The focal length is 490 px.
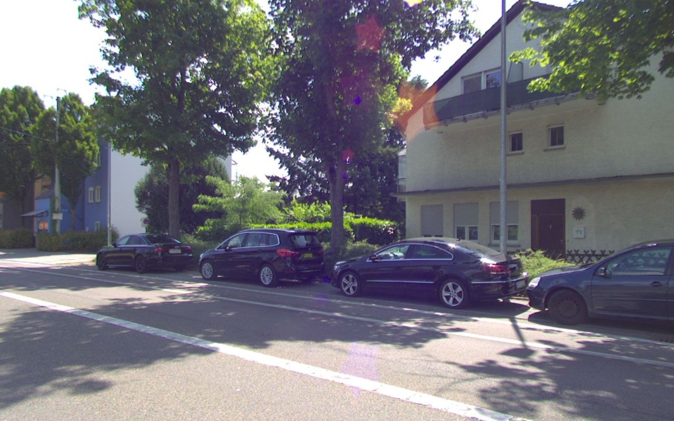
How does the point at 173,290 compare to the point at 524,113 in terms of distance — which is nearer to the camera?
the point at 173,290

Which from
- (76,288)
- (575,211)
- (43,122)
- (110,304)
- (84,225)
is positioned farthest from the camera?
(84,225)

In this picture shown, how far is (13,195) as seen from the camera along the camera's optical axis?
139 ft

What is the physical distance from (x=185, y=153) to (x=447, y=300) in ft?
50.7

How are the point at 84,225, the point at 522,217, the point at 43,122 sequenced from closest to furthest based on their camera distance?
the point at 522,217 < the point at 43,122 < the point at 84,225

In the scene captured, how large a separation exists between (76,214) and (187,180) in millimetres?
21044

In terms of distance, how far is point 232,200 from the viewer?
25.5 metres

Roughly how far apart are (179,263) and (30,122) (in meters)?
32.4

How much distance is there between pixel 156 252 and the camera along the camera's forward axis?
17.4 m

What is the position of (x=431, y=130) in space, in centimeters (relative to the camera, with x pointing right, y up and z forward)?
(415, 342, 2183)

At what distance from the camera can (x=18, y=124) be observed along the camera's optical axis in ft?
131

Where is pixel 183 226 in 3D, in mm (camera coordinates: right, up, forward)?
(-8786, -896, 27954)

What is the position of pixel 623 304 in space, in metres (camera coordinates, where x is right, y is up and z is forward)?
(4.59, -1.47, 7.94)

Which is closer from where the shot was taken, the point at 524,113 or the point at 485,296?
the point at 485,296

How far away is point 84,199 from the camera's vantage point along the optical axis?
1560 inches

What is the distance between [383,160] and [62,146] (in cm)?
2268

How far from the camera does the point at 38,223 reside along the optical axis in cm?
3912

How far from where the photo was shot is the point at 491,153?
67.0ft

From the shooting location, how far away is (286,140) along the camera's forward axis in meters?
16.4

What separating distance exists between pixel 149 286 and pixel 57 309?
4997mm

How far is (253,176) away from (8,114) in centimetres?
2702

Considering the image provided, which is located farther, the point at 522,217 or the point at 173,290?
the point at 522,217

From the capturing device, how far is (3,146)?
40.1m
